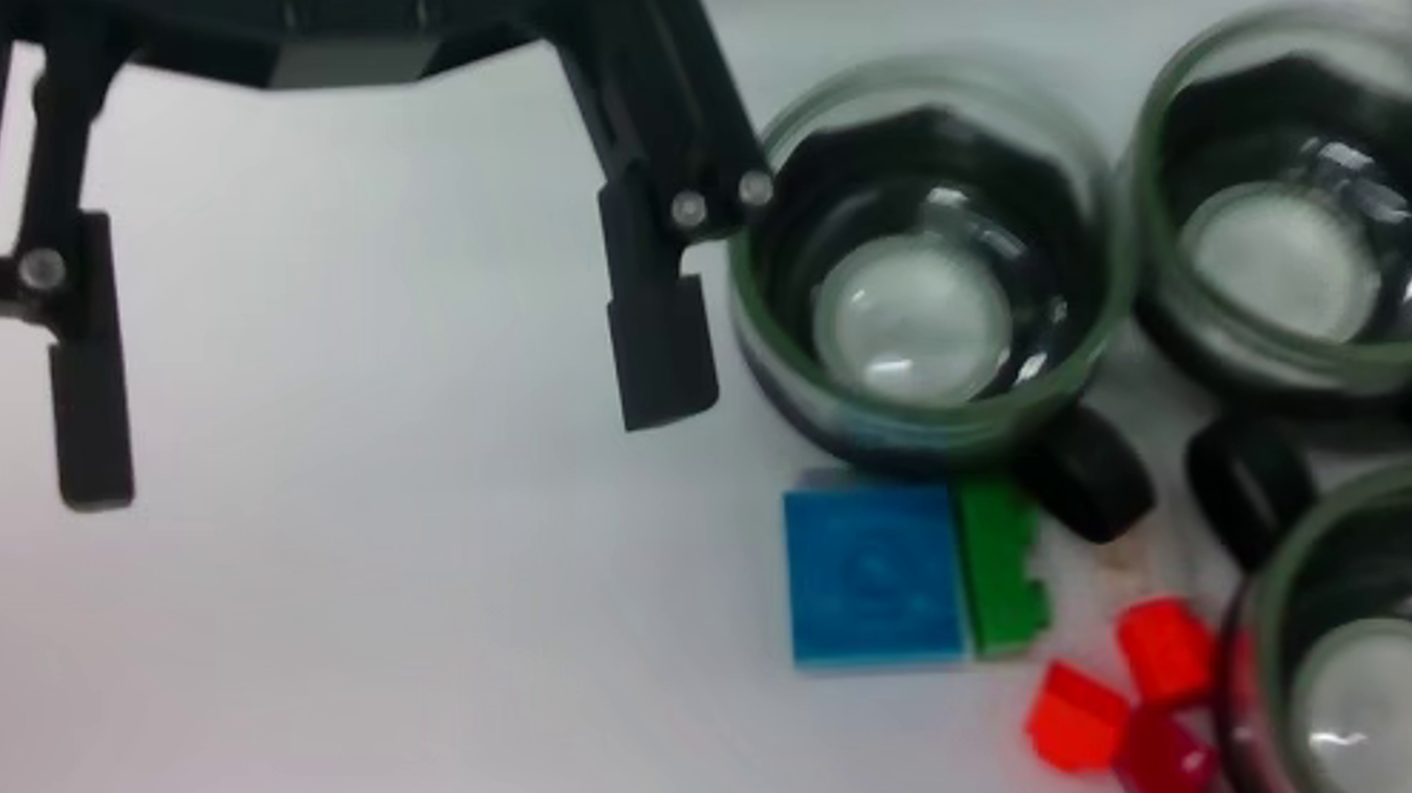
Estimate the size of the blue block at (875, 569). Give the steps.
True span: about 3.2 cm
Edges: (870, 488), (882, 664)
Apparent span = sqrt((882 - 870)^2 + (664 - 488)^2) = 176 px
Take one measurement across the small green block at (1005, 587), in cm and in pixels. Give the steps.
True span: about 3.2 cm
Edges: (991, 476), (1014, 652)
Apparent span = sqrt((1014 - 991)^2 + (652 - 476)^2) = 177 px
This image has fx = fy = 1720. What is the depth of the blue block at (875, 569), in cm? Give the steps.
Depth = focal length * true span / apparent span = 1720 * 3.2 / 176 = 31.3 cm
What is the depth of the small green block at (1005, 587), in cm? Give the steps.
Depth = focal length * true span / apparent span = 1720 * 3.2 / 177 = 31.1 cm
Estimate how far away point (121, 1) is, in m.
0.185
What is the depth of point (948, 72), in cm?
33.6
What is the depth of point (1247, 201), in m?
0.370
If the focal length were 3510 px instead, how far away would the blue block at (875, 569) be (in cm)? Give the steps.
Depth = focal length * true span / apparent span = 3510 * 3.2 / 176 = 63.8 cm
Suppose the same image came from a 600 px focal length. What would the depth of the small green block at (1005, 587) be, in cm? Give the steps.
Depth = focal length * true span / apparent span = 600 * 3.2 / 177 = 10.8 cm
